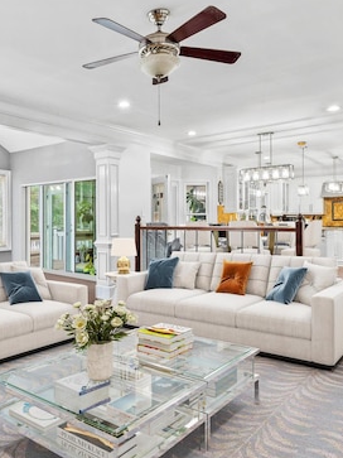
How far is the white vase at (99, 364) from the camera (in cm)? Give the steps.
Opposite edges: (99, 343), (99, 381)
Physical span ≈ 22.6 cm
Apparent span = 381 - 343 = 38 px
Focal length ≈ 410 px
Distance from the camera = focal length × physical span / apparent span = 410 × 22.6 / 38 = 243.8 cm
